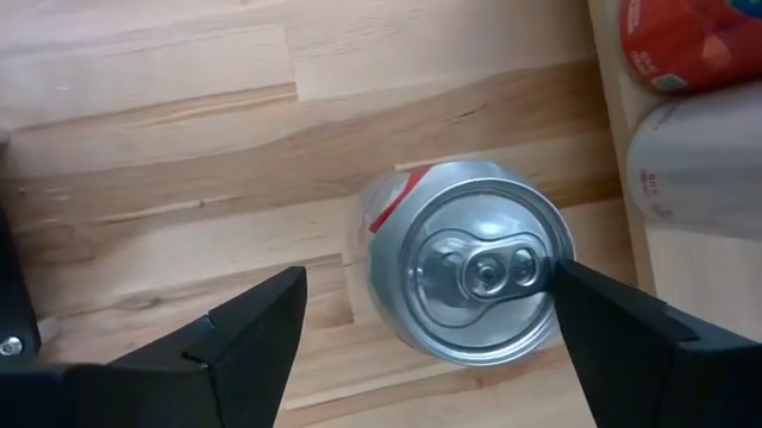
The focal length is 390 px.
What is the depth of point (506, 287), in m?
0.107
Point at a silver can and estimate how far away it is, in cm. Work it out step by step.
Position in the image: (467, 237)
Edge pixels: (369, 284), (571, 243)
Size in pixels = √((571 - 369)² + (284 - 243)²) = 206 px
Physical size ≈ 5.9 cm
Depth = focal length · physical size / size in pixels = 390 · 5.9 / 206 = 11.2 cm
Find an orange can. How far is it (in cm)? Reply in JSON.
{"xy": [692, 39], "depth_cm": 15.2}
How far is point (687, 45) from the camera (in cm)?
15.5
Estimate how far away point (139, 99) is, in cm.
20.6
